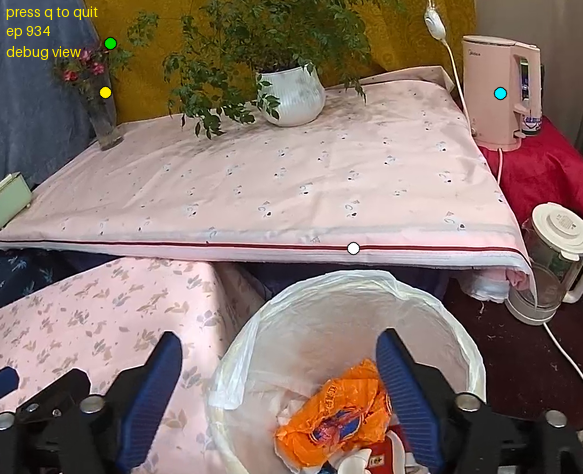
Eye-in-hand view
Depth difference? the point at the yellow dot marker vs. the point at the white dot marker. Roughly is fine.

24 inches.

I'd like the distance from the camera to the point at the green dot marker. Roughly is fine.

36 inches.

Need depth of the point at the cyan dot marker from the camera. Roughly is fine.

21 inches.

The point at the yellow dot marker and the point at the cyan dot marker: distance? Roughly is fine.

48 inches.

